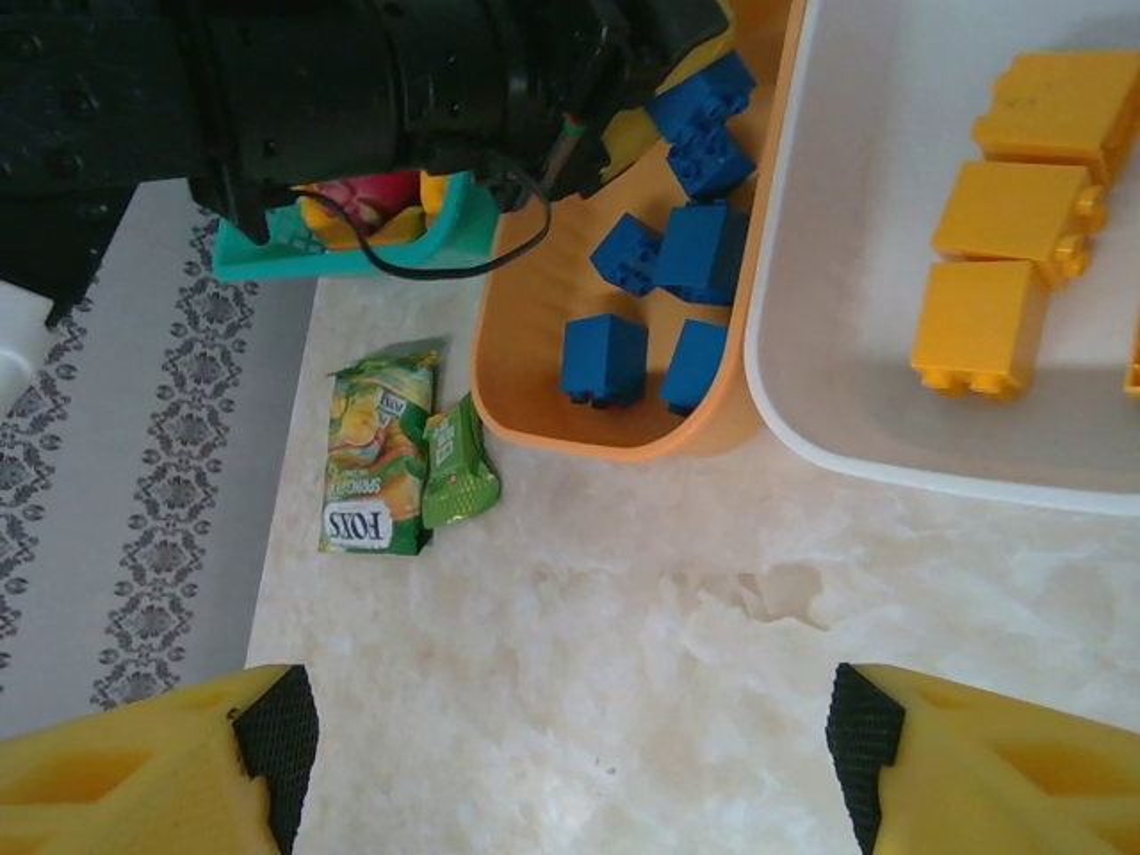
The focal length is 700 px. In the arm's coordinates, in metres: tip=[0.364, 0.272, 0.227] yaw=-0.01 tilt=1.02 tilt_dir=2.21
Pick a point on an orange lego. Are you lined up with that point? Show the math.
Orange lego: at (984, 310)
Going straight down, the gripper lands at: (1002, 662)
Error right in the picture ≈ 0.022 m (measured in the arm's xy plane; from this camera angle, the point appears left of the landing spot)
Error up in the picture ≈ 0.114 m
Picture right, in the arm's axes = (cos(yaw), sin(yaw)) = (cos(-0.01), sin(-0.01)) = (1.000, -0.010)
Picture up, in the arm's axes = (-sin(yaw), cos(yaw)) = (0.010, 1.000)
Move = error right × picture right + error up × picture up = 0.022 × (1.000, -0.010) + 0.114 × (0.010, 1.000) = (0.023, 0.114) m
Goal = tip + move = (0.364, 0.272) + (0.023, 0.114) = (0.387, 0.386) m
Distance to move = √(0.023² + 0.114²) = 0.116 m
Lined up (within 0.02 m)? 0.116 ≥ 0.02, so no
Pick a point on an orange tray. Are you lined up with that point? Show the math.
Orange tray: at (553, 285)
Going straight down, the gripper lands at: (1002, 662)
Error right in the picture ≈ -0.187 m
Error up in the picture ≈ 0.203 m
Picture right, in the arm's axes = (cos(yaw), sin(yaw)) = (cos(-0.01), sin(-0.01)) = (1.000, -0.010)
Picture up, in the arm's axes = (-sin(yaw), cos(yaw)) = (0.010, 1.000)
Move = error right × picture right + error up × picture up = -0.187 × (1.000, -0.010) + 0.203 × (0.010, 1.000) = (-0.185, 0.205) m
Goal = tip + move = (0.364, 0.272) + (-0.185, 0.205) = (0.179, 0.477) m
Distance to move = √((-0.185)² + 0.205²) = 0.276 m
Lined up (within 0.02 m)? 0.276 ≥ 0.02, so no
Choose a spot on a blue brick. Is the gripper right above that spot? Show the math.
Blue brick: at (602, 348)
Going straight down, the gripper lands at: (1002, 662)
Error right in the picture ≈ -0.146 m
Error up in the picture ≈ 0.151 m
Picture right, in the arm's axes = (cos(yaw), sin(yaw)) = (cos(-0.01), sin(-0.01)) = (1.000, -0.010)
Picture up, in the arm's axes = (-sin(yaw), cos(yaw)) = (0.010, 1.000)
Move = error right × picture right + error up × picture up = -0.146 × (1.000, -0.010) + 0.151 × (0.010, 1.000) = (-0.144, 0.152) m
Goal = tip + move = (0.364, 0.272) + (-0.144, 0.152) = (0.220, 0.424) m
Distance to move = √((-0.144)² + 0.152²) = 0.209 m
Lined up (within 0.02 m)? 0.209 ≥ 0.02, so no
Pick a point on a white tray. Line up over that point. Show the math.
White tray: at (896, 75)
Going straight down, the gripper lands at: (1002, 662)
Error right in the picture ≈ 0.003 m
Error up in the picture ≈ 0.239 m
Picture right, in the arm's axes = (cos(yaw), sin(yaw)) = (cos(-0.01), sin(-0.01)) = (1.000, -0.010)
Picture up, in the arm's axes = (-sin(yaw), cos(yaw)) = (0.010, 1.000)
Move = error right × picture right + error up × picture up = 0.003 × (1.000, -0.010) + 0.239 × (0.010, 1.000) = (0.005, 0.239) m
Goal = tip + move = (0.364, 0.272) + (0.005, 0.239) = (0.369, 0.511) m
Distance to move = √(0.005² + 0.239²) = 0.239 m
Lined up before moving (within 0.02 m)? 0.239 ≥ 0.02, so no
